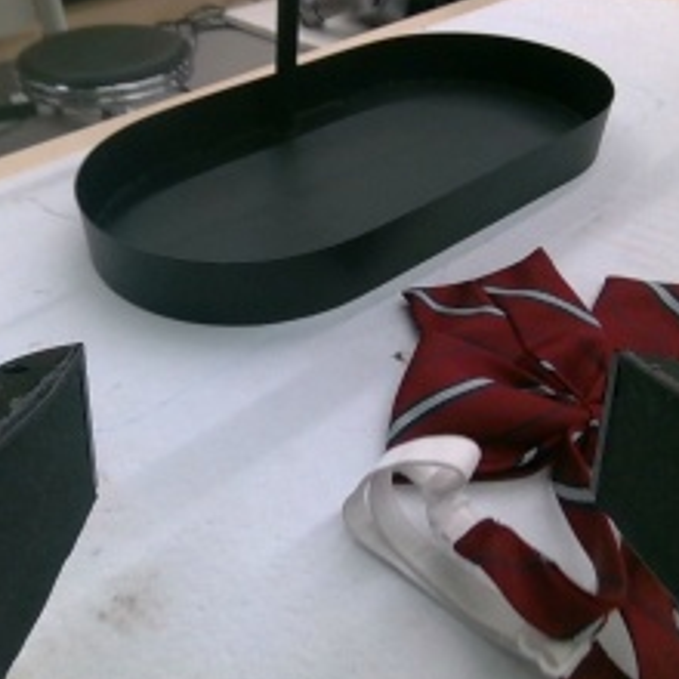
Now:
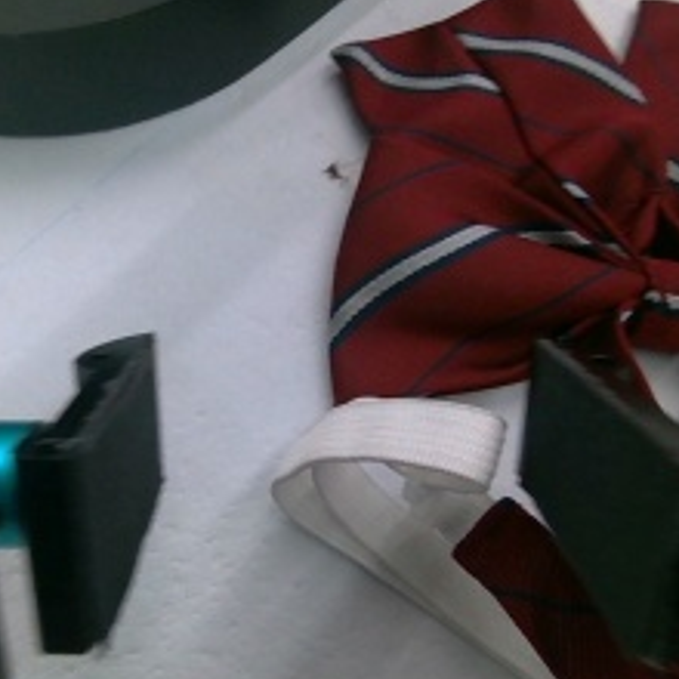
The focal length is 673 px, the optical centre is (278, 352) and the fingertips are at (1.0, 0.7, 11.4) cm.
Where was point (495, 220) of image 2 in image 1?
[495, 377]
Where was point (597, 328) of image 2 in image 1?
[559, 444]
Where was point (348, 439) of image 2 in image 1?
[390, 459]
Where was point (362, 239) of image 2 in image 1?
[412, 384]
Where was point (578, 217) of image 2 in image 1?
[549, 380]
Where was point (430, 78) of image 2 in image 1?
[463, 308]
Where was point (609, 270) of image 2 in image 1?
[566, 407]
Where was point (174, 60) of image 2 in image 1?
[307, 286]
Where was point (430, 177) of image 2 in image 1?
[457, 355]
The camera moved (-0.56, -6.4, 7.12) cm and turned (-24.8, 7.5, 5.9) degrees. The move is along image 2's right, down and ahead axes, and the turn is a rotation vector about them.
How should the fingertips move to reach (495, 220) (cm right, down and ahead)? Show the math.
In image 1: (495, 377)
Lens distortion: small
Corrected for the turn = (495, 377) rotated by (24.8, -7.5, -5.9) degrees = (400, 55)
Parallax in y = 55 - 220 = -165 px
Pixels from centre = 55 - 352 = -297 px
Depth = (focal length * move down - pixels from centre * move ahead) / parallax = (673 * (-6.4) - (-297) * 7.12) / (-165) = (-4307.2 - (-2114.64)) / (-165) = -2192.56 / (-165) = 13.3 cm
Right of the camera = (x - centre x) * depth / focal length = (495 - 278) * 13.3 / 673 = 4.3 cm
Down from the camera = (y - centre y) * depth / focal length = (220 - 352) * 13.3 / 673 = -2.6 cm
Offset = (right, down, depth) - fingertips = (4.3, -2.6, 13.3) - (1.0, 0.7, 11.4) = (3.3, -3.3, 1.9) cm
Between the fingers? no
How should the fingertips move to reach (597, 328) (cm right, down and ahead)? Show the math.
In image 1: (559, 444)
Lens distortion: small
Corrected for the turn = (559, 444) rotated by (24.8, -7.5, -5.9) degrees = (462, 123)
Parallax in y = 123 - 328 = -205 px
Pixels from centre = 123 - 352 = -229 px
Depth = (focal length * move down - pixels from centre * move ahead) / parallax = (673 * (-6.4) - (-229) * 7.12) / (-205) = (-4307.2 - (-1630.48)) / (-205) = -2676.72 / (-205) = 13.1 cm
Right of the camera = (x - centre x) * depth / focal length = (597 - 278) * 13.1 / 673 = 6.2 cm
Down from the camera = (y - centre y) * depth / focal length = (328 - 352) * 13.1 / 673 = -0.5 cm
Offset = (right, down, depth) - fingertips = (6.2, -0.5, 13.1) - (1.0, 0.7, 11.4) = (5.2, -1.2, 1.7) cm
Between the fingers? no
